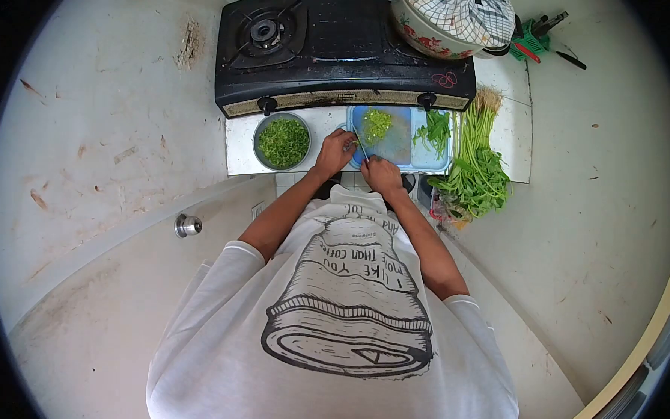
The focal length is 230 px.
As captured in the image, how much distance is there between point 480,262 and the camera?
0.95 metres

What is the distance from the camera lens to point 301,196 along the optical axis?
477 mm

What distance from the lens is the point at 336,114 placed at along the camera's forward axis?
0.63m

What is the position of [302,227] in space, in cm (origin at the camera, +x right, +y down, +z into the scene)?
(-5.8, 3.2, 41.2)

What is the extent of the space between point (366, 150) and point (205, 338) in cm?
57.5

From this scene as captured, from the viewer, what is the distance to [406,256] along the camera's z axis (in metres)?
0.40

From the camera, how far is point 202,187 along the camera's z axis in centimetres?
54.9

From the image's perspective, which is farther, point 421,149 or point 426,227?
point 421,149

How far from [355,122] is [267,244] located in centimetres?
41.4

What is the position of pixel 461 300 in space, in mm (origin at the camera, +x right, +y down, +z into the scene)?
(207, 148, 317)

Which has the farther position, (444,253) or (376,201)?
(376,201)

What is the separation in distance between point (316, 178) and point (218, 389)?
460 mm

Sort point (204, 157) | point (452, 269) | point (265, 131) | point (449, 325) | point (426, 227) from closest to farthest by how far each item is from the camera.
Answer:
point (449, 325) → point (452, 269) → point (426, 227) → point (204, 157) → point (265, 131)

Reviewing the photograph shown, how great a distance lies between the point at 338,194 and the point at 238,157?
384mm

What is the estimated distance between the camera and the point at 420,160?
64.6cm

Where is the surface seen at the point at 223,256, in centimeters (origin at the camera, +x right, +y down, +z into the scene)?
(-16.8, 6.8, 31.3)

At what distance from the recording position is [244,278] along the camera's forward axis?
0.28m

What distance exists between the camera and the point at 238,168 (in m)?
0.68

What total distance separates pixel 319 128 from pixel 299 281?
0.50 metres

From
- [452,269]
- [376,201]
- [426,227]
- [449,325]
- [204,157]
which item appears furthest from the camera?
[204,157]

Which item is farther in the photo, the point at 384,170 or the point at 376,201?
the point at 384,170

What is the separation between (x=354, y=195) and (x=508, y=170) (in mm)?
595

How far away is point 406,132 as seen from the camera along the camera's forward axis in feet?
2.00
